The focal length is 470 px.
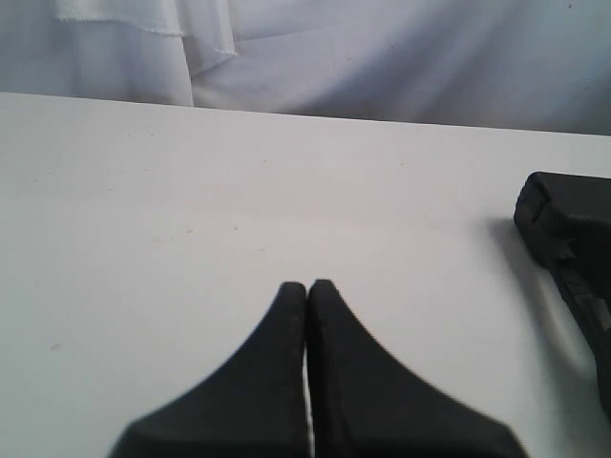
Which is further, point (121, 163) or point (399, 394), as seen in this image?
point (121, 163)

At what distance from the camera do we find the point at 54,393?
295 millimetres

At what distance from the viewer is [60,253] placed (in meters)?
0.407

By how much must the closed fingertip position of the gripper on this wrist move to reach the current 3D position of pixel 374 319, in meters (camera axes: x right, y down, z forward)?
(0.052, 0.053, 0.238)

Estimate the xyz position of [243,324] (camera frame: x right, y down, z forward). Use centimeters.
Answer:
(-4.4, 8.6, 34.7)

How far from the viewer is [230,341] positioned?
1.097 ft

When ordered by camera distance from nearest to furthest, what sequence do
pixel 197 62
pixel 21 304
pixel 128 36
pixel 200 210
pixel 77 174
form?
1. pixel 21 304
2. pixel 200 210
3. pixel 77 174
4. pixel 128 36
5. pixel 197 62

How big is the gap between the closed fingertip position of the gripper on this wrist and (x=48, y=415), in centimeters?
24.3

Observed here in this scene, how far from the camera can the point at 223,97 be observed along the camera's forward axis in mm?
911

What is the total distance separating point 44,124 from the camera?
622 millimetres

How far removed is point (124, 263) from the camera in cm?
39.9

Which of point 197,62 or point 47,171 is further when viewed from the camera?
point 197,62

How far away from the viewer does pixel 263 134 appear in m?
0.627

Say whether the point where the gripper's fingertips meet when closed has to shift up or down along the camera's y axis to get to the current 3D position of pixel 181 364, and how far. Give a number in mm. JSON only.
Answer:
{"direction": "down", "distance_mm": 73}

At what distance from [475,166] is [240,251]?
32.0 cm

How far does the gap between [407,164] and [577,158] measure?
0.728 feet

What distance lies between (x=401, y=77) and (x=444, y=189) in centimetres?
38.4

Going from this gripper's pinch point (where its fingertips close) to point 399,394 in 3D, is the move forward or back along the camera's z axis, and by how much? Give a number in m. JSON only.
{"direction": "back", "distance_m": 0.053}

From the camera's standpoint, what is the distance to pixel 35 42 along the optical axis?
0.827m

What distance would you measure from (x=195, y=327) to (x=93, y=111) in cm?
44.6

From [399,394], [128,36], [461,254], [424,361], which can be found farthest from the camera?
[128,36]

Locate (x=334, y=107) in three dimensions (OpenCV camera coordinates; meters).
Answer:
(0.058, -0.189, 0.881)

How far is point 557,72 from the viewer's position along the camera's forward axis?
81.8 centimetres

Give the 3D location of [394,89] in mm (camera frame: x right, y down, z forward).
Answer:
(165, -216, 855)

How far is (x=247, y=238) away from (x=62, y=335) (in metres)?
0.167

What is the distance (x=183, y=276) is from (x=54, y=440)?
14.7cm

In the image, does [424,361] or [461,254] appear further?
[461,254]
